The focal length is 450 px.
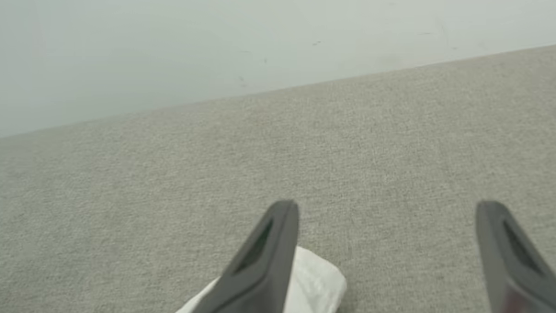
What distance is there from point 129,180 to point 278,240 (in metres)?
0.284

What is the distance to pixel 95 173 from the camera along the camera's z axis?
381mm

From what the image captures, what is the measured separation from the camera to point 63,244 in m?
0.314

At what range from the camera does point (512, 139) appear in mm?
284

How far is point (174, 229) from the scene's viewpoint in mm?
296

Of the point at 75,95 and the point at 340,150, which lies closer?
the point at 340,150

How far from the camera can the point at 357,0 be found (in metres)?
0.542

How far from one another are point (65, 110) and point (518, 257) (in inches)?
26.69

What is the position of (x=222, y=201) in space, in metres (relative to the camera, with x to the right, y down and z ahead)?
(-0.035, 0.029, 0.305)

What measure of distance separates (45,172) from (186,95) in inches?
10.23

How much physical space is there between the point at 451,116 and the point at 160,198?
0.216m

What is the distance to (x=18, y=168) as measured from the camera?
427mm

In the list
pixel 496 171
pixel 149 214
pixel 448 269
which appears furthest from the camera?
pixel 149 214

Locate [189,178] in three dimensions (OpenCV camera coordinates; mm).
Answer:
(-60, 16, 338)

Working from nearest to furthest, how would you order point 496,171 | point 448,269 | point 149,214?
point 448,269, point 496,171, point 149,214

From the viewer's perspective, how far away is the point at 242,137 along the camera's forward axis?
0.373 m

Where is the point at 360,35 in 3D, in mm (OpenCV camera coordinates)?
(103, -153, 564)

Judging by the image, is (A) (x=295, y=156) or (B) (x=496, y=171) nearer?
(B) (x=496, y=171)

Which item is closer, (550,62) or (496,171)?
(496,171)

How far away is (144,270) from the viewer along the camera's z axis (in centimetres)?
27.4

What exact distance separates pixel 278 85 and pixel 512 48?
313 mm

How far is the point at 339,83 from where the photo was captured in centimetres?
42.8

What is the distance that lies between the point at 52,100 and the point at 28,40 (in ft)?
0.265
